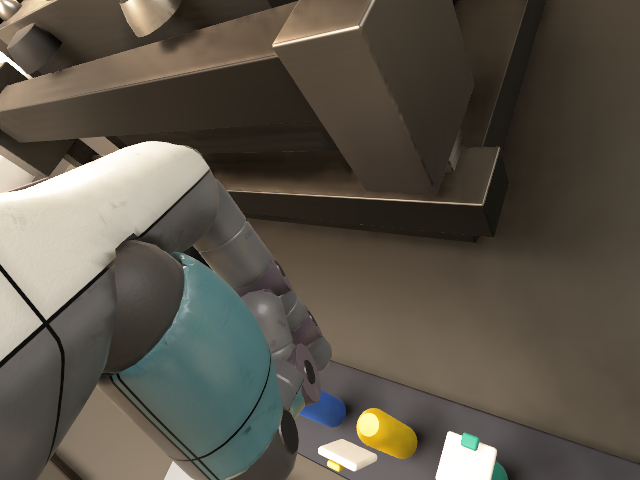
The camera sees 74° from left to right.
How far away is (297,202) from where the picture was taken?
0.459 metres

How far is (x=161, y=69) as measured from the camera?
1.189 feet

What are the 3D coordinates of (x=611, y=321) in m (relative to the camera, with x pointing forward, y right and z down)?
(0.339, 0.231, 0.065)

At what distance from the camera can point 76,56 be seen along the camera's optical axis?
52.9 cm

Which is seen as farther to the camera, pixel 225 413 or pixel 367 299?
pixel 367 299

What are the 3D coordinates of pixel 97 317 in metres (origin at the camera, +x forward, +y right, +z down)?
(0.078, -0.041, 0.014)

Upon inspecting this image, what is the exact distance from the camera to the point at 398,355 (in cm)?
40.7

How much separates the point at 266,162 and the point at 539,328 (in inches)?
12.94

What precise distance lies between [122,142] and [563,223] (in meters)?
0.656

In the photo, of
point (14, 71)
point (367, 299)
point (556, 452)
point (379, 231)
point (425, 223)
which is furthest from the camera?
point (14, 71)

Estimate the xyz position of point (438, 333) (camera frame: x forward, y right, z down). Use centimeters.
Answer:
(40.0, 11.1, 8.8)

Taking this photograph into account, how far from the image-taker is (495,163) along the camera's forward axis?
348mm

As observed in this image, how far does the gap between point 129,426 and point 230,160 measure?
1.150 feet

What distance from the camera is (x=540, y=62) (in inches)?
20.16

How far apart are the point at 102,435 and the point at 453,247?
485mm

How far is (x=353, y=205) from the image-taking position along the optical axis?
0.415m

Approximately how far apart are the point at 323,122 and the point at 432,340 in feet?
0.759

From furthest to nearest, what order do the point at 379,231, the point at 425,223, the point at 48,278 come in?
the point at 379,231
the point at 425,223
the point at 48,278

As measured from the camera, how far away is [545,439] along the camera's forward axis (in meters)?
0.311

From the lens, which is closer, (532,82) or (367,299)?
(367,299)

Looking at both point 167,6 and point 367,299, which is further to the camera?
point 367,299

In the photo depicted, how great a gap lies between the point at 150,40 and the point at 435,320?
1.330 ft

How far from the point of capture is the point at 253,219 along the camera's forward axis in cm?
61.6
